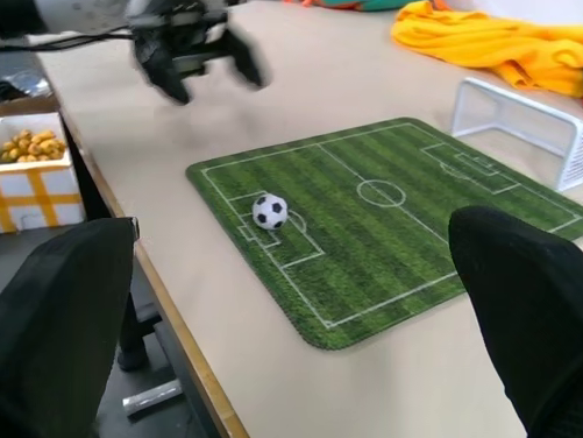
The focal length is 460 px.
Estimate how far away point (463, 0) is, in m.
0.943
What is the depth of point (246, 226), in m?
0.300
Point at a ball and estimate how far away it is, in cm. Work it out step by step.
Position in the image: (269, 207)
Endpoints: (269, 195), (269, 230)
Apparent size = 230 - 195 = 35 px
Physical size ≈ 2.3 cm
Distance = focal length × physical size / apparent size = 460 × 2.3 / 35 = 30.2 cm
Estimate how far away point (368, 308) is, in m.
0.242
